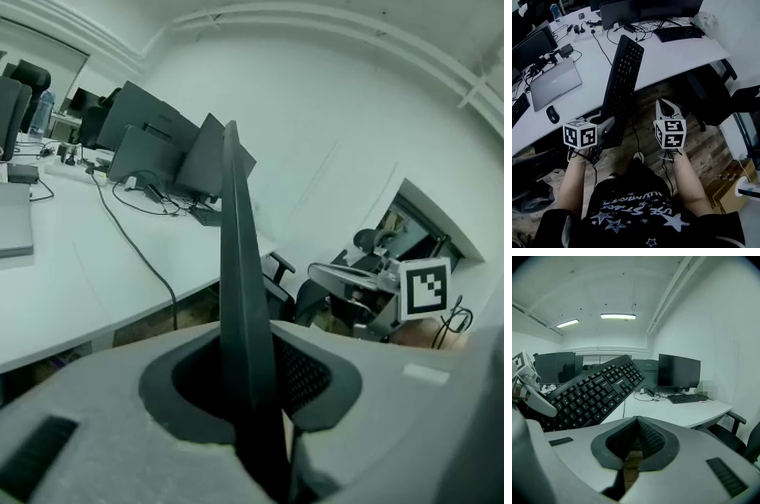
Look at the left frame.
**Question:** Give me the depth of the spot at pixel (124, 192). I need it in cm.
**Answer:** 55.1 centimeters

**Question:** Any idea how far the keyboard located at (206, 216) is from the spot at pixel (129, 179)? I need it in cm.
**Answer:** 40.5 centimeters

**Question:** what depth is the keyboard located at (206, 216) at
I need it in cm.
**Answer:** 82.6 centimeters

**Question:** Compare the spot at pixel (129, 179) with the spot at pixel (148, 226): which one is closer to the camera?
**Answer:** the spot at pixel (148, 226)

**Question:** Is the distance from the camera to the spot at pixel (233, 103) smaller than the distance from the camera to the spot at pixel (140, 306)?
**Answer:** no

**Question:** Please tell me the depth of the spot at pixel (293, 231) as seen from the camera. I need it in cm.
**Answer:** 134.4 centimeters

